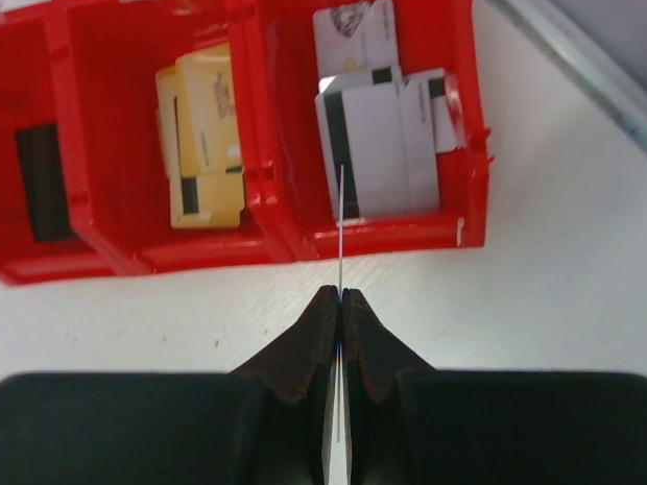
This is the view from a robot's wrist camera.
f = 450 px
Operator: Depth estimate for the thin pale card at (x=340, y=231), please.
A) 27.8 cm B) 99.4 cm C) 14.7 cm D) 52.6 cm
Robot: A
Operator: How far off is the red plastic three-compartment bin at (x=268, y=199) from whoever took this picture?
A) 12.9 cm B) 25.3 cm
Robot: B
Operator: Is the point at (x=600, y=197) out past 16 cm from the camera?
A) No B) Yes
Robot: B
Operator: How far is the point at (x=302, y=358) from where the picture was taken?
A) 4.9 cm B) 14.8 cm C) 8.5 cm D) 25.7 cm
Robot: C
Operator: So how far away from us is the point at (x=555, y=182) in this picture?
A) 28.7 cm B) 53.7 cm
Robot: A
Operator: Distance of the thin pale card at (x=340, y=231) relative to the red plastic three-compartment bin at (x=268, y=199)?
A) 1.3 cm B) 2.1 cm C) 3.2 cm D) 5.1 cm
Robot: D
